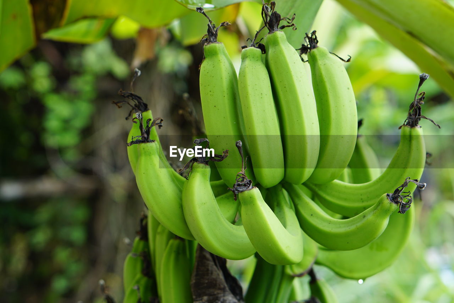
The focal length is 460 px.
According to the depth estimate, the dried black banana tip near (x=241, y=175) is 14.4in from the camera.
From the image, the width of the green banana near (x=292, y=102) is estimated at 1.2in.
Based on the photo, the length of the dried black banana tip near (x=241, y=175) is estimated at 1.9in.
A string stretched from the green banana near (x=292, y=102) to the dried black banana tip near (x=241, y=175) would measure 3.0in.
